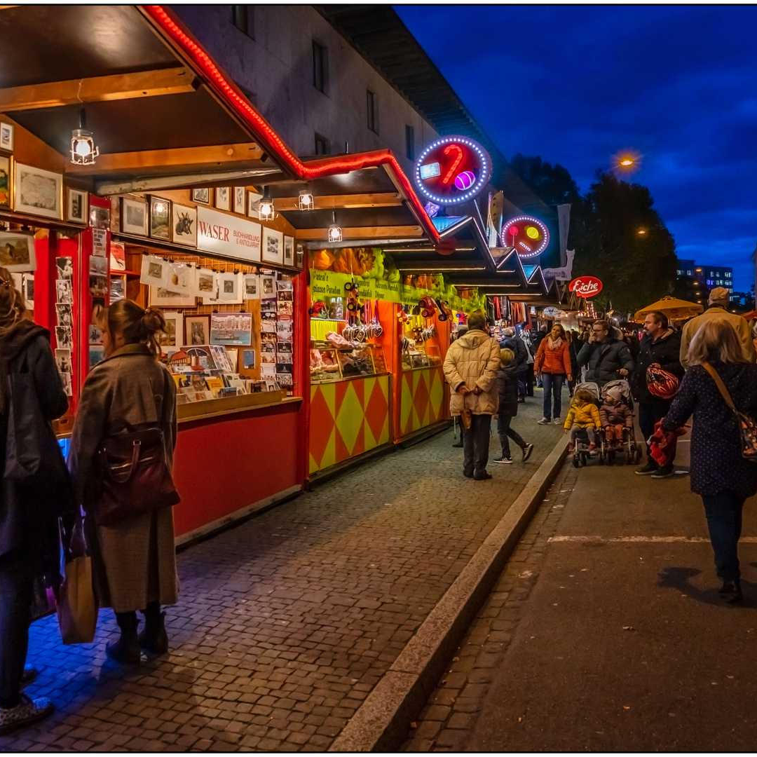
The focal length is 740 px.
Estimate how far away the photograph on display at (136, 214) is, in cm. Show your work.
Edges: (134, 199), (134, 234)
Real size ≈ 27.3 cm
Size in pixels = 234 - 199 = 35 px
Distance from the camera = focal length × real size / size in pixels = 740 × 27.3 / 35 = 577.2 cm
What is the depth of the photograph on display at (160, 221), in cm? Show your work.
Edges: (160, 198), (160, 240)
Real size ≈ 35.2 cm
Size in pixels = 240 - 198 = 42 px
Distance from the camera = focal length × real size / size in pixels = 740 × 35.2 / 42 = 620.2 cm
